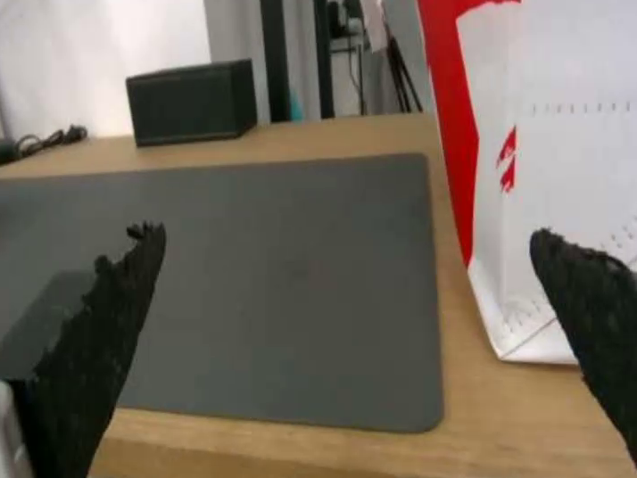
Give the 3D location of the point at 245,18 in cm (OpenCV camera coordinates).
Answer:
(-16.7, -38.0, 99.4)

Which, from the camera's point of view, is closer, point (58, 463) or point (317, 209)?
point (58, 463)

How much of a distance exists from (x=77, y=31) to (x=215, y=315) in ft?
2.725

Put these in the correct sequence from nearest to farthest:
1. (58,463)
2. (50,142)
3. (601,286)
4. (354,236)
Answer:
(58,463) → (601,286) → (354,236) → (50,142)

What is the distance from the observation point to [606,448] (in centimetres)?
18.2

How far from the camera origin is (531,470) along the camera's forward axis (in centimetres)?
17.8

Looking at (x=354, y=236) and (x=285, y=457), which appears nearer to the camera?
(x=285, y=457)

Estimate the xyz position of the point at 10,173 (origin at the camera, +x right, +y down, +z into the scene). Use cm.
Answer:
(-53.2, -8.5, 73.3)

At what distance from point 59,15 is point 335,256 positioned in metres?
0.865

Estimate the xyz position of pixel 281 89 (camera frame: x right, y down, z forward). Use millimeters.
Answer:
(-83, -250, 972)

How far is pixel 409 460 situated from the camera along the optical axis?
0.188 metres

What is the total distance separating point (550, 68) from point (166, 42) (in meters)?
0.822

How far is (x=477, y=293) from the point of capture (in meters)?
0.239

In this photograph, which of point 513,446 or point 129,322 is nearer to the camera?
point 129,322

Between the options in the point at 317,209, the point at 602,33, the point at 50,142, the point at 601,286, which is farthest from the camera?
the point at 50,142

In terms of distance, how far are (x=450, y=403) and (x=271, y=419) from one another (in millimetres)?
86

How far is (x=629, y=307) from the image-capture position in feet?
0.285

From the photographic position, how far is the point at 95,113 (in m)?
0.937

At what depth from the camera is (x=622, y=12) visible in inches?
6.80

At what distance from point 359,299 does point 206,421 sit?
11.8 cm

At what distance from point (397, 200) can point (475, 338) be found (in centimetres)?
20.0

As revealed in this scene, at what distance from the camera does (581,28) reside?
179mm

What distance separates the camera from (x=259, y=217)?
1.420ft
